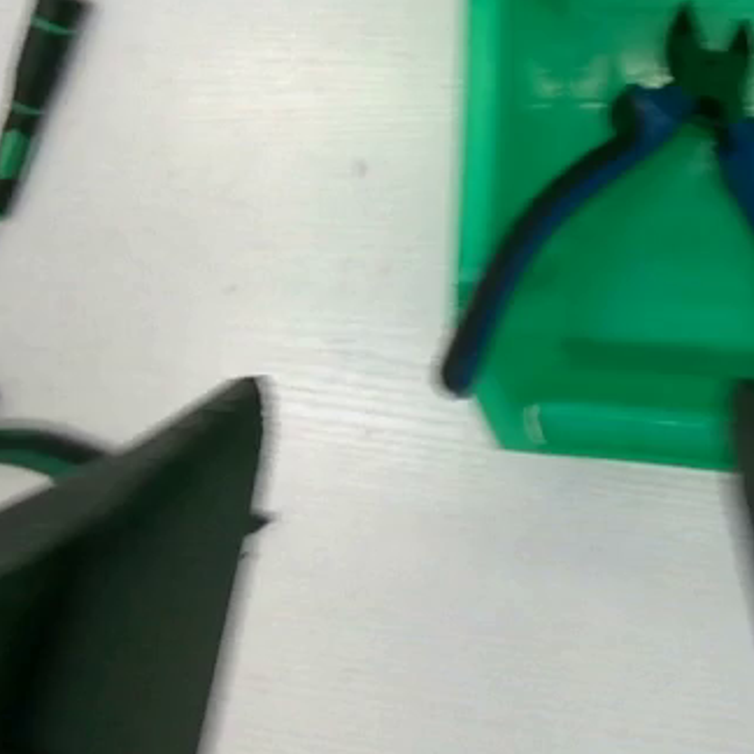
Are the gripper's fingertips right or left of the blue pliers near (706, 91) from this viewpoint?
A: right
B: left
B
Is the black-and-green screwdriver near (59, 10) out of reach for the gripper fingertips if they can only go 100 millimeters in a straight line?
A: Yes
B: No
A
